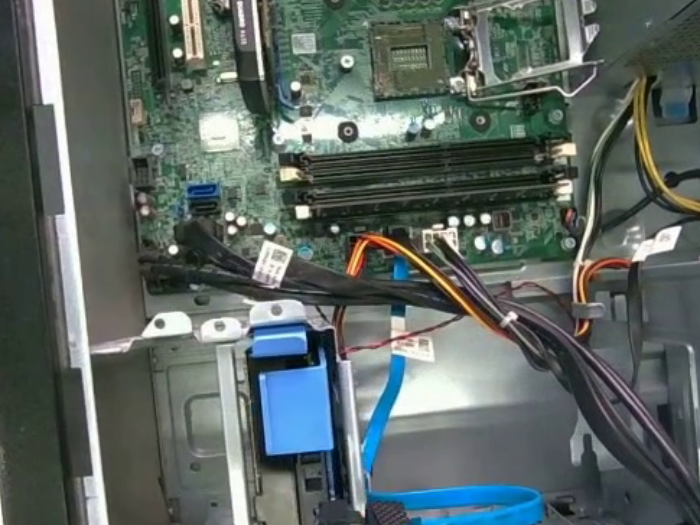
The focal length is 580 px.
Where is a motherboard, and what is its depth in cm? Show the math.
Pixel: (319, 100)
Endpoints: (129, 112), (566, 112)
Apparent size = 566 - 129 = 437 px
Actual size ≈ 24.3 cm
Distance = focal length * actual size / apparent size = 580 * 24.3 / 437 = 32.3 cm
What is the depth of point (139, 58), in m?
0.31
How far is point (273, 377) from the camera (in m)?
0.18
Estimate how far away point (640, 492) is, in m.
0.29
